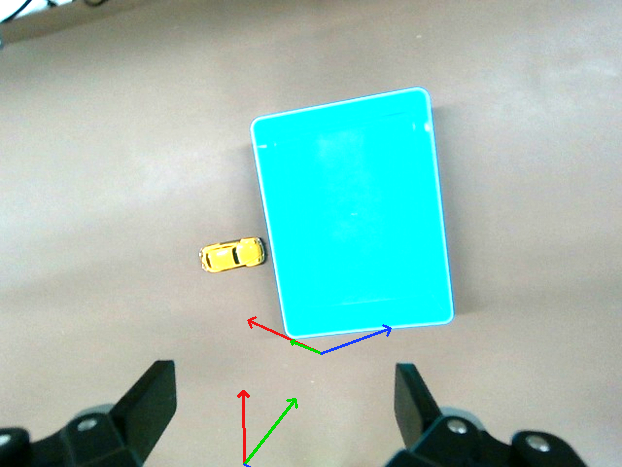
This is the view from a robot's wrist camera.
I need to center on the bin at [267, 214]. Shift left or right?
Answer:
Left, that's it.
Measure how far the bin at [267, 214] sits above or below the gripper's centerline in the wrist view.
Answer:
Jog 4.5 cm up.
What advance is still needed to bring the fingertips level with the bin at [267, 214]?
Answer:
Estimated 37.9 cm.
